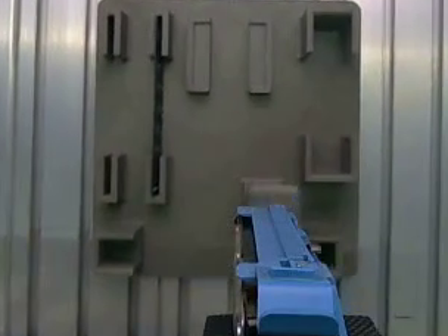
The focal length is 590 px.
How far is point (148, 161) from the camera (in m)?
0.438
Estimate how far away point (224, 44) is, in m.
0.458
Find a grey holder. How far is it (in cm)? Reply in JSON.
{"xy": [229, 96], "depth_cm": 45.8}
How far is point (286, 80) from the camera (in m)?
0.459
